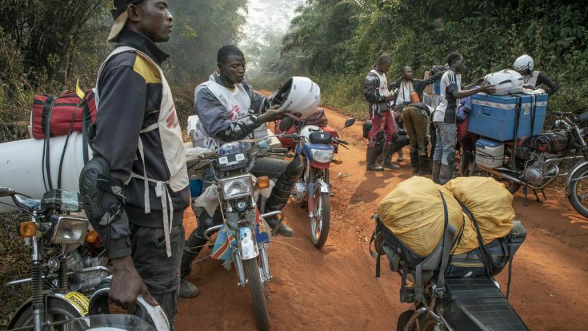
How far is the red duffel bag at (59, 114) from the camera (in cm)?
204.1
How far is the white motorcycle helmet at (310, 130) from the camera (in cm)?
482.8
